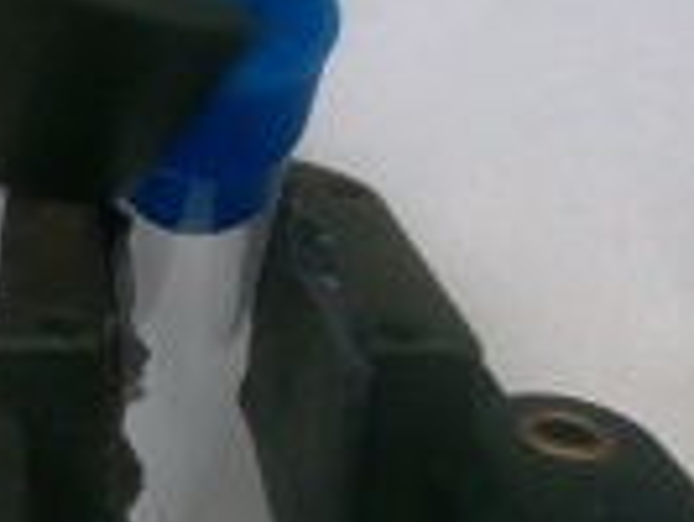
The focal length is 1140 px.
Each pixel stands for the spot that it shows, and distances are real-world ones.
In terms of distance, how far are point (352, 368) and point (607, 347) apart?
159 millimetres

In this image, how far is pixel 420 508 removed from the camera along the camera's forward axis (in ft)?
0.265

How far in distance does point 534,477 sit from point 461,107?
0.629 feet

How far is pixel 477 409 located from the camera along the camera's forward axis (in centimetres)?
7.8

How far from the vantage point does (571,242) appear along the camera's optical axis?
242mm

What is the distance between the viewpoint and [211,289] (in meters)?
0.089

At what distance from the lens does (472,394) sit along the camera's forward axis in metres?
0.079

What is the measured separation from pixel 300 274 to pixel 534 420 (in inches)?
0.79

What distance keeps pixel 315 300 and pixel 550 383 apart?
146 millimetres

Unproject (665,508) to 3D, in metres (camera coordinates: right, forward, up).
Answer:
(0.017, 0.069, -0.014)

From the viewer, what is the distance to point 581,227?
24.5 centimetres

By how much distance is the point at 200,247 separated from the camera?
83mm

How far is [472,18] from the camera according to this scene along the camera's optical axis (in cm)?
27.2

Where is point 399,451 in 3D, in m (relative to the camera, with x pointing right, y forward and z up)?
(0.003, 0.079, -0.013)

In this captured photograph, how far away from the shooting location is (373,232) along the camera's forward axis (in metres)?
0.091

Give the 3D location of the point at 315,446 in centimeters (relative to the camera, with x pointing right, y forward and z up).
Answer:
(-0.3, 8.4, -1.3)

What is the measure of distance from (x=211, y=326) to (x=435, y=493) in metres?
0.023
